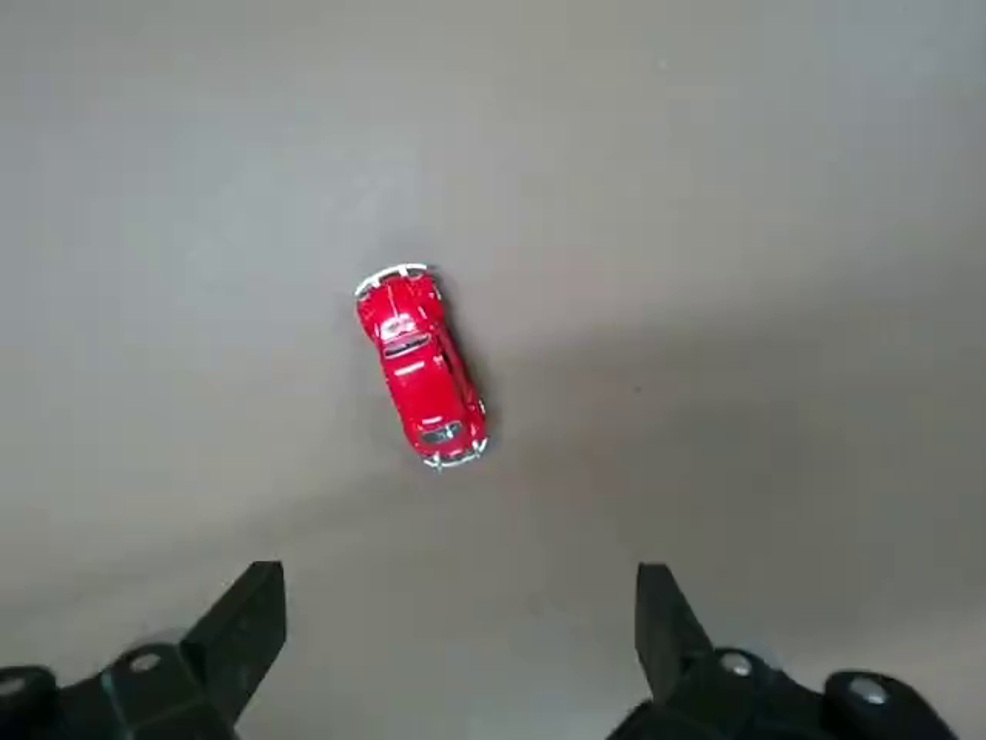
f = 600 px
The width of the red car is 4.1 cm.
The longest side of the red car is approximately 11.8 cm.
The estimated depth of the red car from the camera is 32.3 cm.
